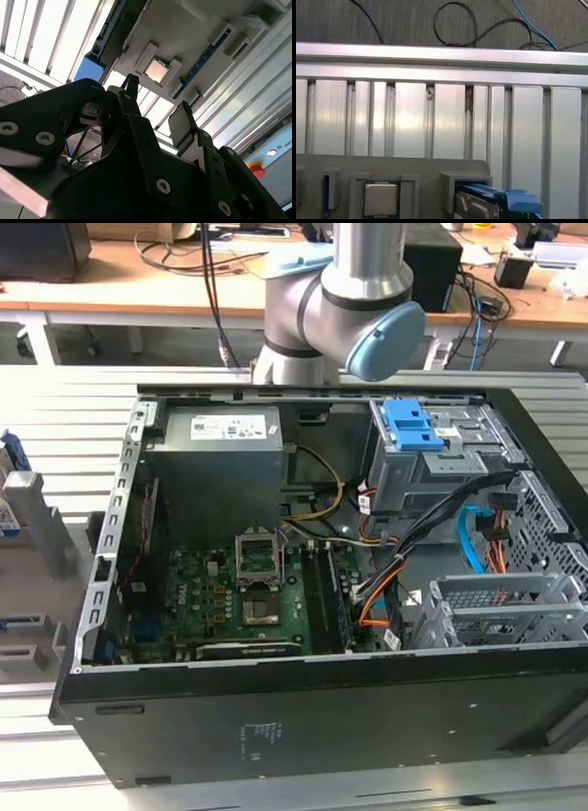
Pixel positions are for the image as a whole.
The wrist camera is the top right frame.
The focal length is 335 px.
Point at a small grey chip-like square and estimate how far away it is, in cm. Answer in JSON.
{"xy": [380, 198], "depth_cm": 31.6}
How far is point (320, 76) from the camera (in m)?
0.339
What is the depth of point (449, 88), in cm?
33.9
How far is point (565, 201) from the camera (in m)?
0.339
